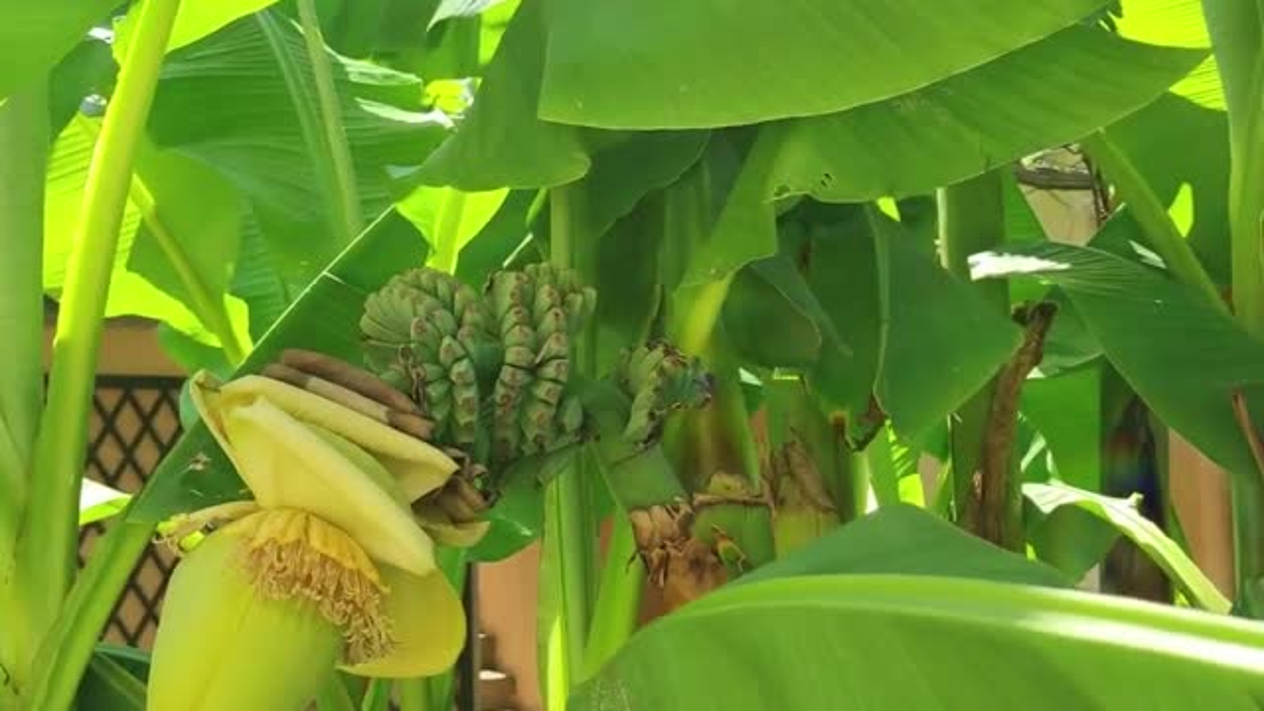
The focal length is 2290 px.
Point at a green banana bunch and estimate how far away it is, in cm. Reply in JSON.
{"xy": [482, 356], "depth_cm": 212.0}
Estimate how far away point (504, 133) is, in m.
2.145
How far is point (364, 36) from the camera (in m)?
2.719
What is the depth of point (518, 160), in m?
2.122
